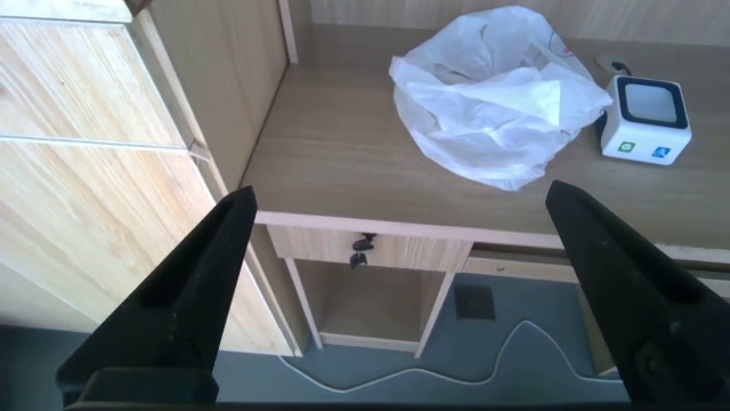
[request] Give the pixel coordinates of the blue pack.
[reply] The camera can't see the blue pack from here.
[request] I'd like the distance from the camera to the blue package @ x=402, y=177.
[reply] No blue package in view, so I can't say.
